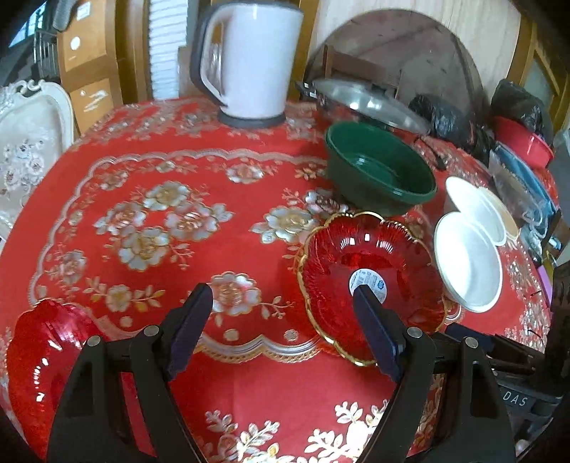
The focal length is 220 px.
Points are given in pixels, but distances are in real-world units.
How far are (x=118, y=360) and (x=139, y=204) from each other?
0.221m

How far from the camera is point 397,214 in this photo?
26.1 centimetres

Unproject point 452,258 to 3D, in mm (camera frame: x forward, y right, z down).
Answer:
(230, 230, 34)

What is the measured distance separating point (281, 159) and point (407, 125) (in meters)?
0.327

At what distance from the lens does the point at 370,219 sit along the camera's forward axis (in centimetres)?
22.5

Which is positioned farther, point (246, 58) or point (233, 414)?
point (246, 58)

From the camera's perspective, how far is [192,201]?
0.240 m

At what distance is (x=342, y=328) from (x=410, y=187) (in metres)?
0.258

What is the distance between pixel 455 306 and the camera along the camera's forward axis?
20.2 cm

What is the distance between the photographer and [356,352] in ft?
0.464

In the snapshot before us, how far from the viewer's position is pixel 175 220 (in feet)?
0.728

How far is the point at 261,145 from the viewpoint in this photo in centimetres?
33.3

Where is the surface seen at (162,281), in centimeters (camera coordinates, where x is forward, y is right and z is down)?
(17.8, -11.0, 4.4)

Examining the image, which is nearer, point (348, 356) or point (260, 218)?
point (348, 356)

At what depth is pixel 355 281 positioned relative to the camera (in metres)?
0.206

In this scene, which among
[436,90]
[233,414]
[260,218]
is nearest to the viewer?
[233,414]

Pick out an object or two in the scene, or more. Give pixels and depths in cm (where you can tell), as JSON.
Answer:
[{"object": "gold-rimmed red glass bowl", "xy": [367, 278]}, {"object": "white kettle", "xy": [249, 61], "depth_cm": 27.0}, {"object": "green bowl", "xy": [381, 175]}, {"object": "red plate", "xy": [43, 360]}, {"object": "lidded metal pan", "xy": [367, 103], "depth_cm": 43.5}]

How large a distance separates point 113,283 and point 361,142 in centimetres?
39.2
